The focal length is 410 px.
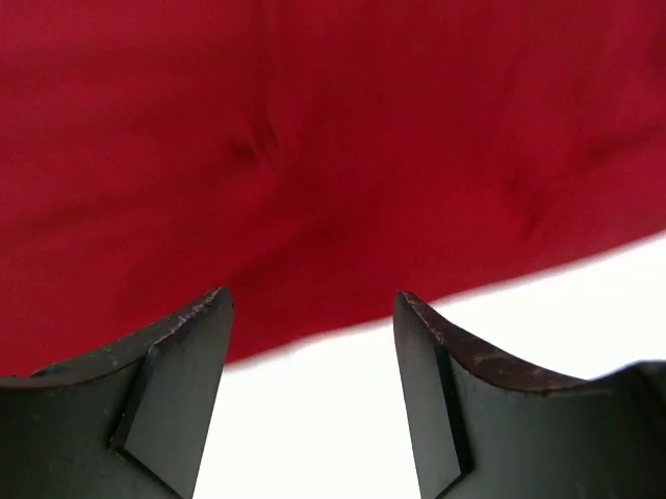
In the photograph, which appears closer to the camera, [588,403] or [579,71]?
[588,403]

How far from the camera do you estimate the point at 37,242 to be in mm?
217

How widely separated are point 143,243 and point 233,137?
0.248 feet

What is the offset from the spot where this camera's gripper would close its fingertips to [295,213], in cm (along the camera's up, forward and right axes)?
(3.8, 7.2, -1.1)

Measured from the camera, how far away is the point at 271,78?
209mm

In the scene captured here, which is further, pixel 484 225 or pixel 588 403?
pixel 484 225

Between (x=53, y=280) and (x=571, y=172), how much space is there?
28.8cm

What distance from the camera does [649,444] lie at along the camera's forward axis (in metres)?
0.04

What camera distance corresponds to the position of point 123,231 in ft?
0.72

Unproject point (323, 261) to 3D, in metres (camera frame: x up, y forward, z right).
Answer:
(-0.004, 0.226, -0.001)

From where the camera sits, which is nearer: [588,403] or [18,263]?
[588,403]

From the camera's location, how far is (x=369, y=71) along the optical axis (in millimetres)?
209

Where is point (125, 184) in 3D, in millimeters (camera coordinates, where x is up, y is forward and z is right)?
(36, 215, -106)

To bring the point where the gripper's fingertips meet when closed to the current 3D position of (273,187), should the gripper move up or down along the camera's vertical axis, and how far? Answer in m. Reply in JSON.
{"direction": "up", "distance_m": 0.052}

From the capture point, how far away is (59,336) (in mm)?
228

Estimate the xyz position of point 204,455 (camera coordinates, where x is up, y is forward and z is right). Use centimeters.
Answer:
(-12.2, 24.4, -7.3)

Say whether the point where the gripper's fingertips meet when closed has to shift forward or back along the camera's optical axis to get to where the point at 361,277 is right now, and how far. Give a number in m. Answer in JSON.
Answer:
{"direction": "forward", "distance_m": 0.078}

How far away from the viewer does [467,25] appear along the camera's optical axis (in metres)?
0.20

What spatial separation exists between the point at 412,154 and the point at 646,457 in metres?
0.20

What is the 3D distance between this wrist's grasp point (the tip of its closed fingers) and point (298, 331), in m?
0.09

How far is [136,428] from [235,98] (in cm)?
17.5

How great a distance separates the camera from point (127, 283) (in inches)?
8.80

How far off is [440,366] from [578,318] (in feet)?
0.65

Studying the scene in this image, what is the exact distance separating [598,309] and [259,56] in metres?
0.24

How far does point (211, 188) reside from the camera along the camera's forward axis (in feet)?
0.71
